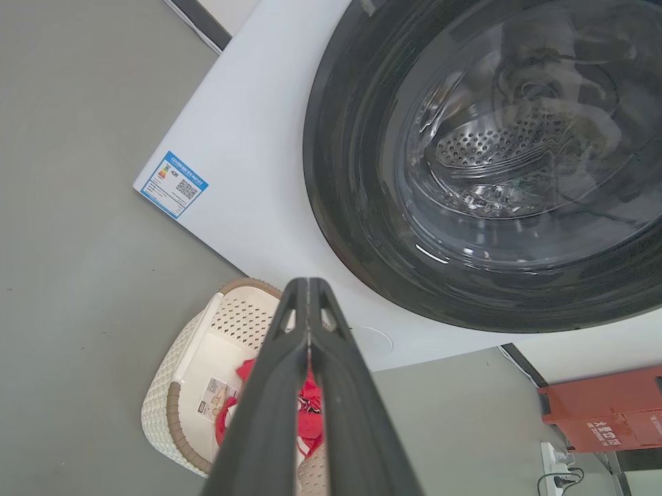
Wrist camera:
> Across, is the label near <174, 188> bigger than 0.03 m?
Yes.
> The label near <174, 188> — depth? Answer in metres.
0.499 m.
